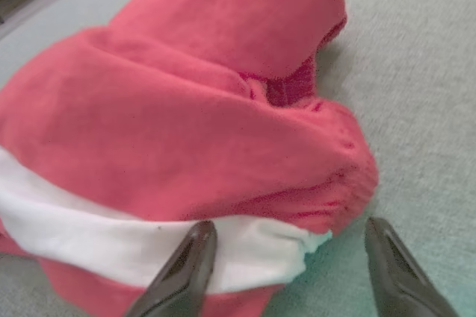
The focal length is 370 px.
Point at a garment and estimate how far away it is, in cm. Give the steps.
Pixel: (160, 128)
Edge pixels: (65, 38), (302, 258)
Span in the image = sqrt((302 - 65)**2 + (258 - 38)**2) = 323 px
Physical span ~ 9.1 cm
Depth = focal length * physical span / span in the image = 370 * 9.1 / 323 = 10.4 cm
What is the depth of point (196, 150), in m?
0.102
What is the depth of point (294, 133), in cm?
10.2
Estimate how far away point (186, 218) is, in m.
0.107
